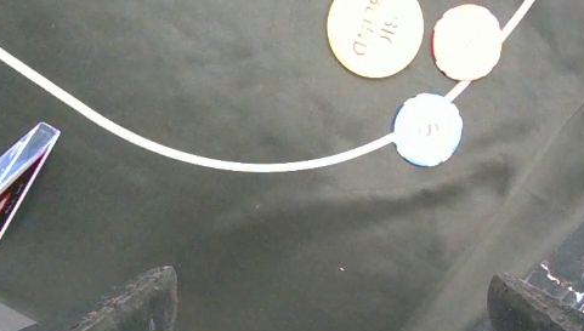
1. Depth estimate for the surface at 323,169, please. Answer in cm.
Depth: 28.8 cm.
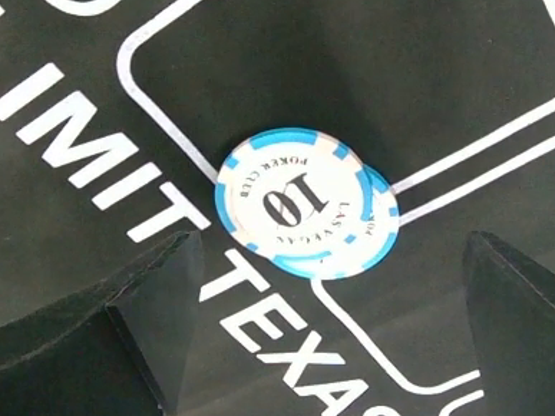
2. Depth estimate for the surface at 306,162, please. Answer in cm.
Depth: 15.4 cm.
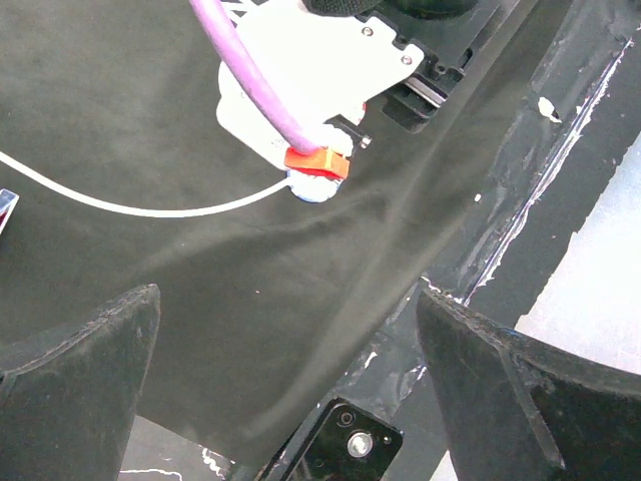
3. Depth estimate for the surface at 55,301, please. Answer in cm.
Depth: 26.8 cm.
